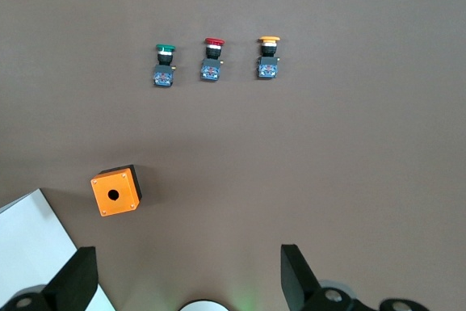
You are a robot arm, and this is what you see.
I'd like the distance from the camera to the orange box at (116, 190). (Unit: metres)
The orange box at (116, 190) sits about 0.603 m away.
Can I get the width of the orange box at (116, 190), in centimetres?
Somewhere near 8.3 cm.
